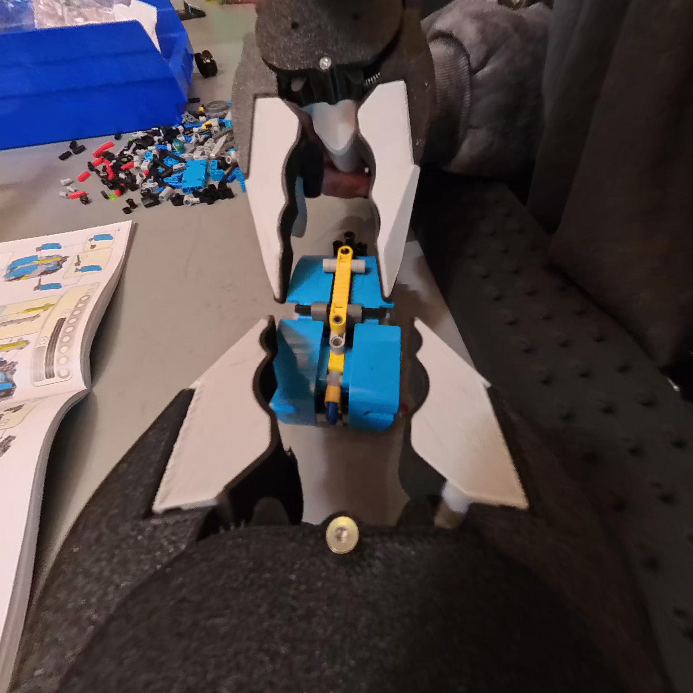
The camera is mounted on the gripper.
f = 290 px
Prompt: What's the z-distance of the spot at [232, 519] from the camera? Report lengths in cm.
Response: ~6.4 cm.

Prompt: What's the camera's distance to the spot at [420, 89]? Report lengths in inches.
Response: ~5.4 in.

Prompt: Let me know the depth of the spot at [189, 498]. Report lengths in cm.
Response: ~6.1 cm.

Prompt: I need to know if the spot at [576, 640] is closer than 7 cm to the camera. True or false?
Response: True.

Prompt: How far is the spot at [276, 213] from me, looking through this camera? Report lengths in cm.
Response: ~14.9 cm.

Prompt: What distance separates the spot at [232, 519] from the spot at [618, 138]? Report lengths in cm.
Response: ~24.9 cm.

